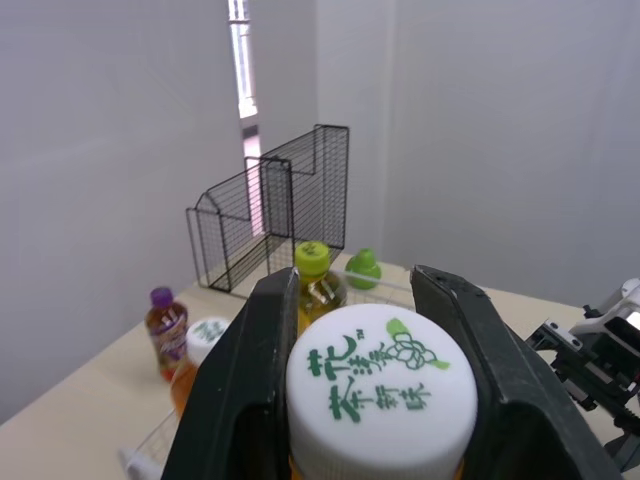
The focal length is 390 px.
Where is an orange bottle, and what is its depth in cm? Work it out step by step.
Location: (205, 332)
Edges: (172, 398), (213, 317)
Size in the image = √((213 − 172)² + (398 − 317)²) = 91 px
Real size ≈ 6.3 cm
Depth = focal length × real size / size in the image = 390 × 6.3 / 91 = 27.0 cm
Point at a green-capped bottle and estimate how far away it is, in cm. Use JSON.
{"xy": [323, 292], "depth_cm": 35.6}
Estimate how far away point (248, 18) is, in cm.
96.5
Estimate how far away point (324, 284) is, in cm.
35.7
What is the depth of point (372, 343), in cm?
6.8
